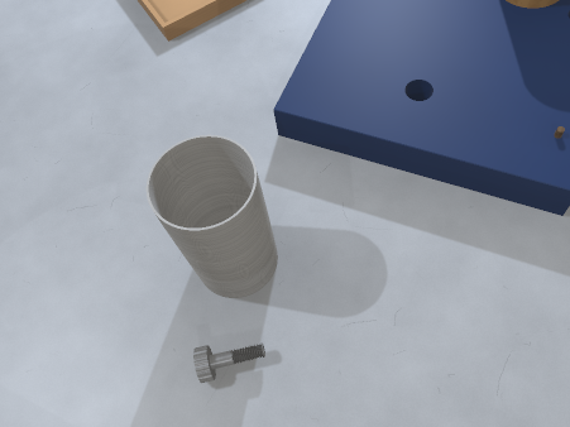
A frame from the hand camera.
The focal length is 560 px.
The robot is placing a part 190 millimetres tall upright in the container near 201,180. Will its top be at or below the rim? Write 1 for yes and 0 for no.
0
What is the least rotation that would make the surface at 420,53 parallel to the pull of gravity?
90 deg
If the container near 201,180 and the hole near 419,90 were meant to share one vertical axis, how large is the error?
154 millimetres
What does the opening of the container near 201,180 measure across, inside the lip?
50 millimetres
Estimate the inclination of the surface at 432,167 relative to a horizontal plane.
90 deg
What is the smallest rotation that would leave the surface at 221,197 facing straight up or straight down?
89 deg
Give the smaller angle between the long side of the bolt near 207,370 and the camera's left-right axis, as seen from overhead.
12 deg
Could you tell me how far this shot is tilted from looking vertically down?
29 deg
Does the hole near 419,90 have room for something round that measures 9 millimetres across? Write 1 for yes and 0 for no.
1
